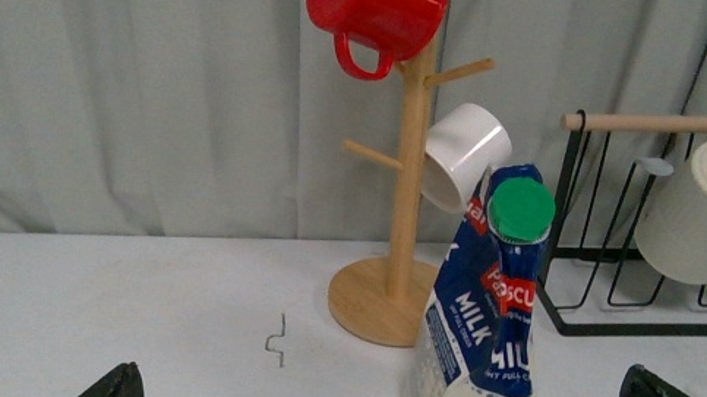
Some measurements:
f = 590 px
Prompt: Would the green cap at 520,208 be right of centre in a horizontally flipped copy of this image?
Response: no

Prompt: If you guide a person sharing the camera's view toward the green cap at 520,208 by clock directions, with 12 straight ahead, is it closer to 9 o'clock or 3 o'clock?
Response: 3 o'clock

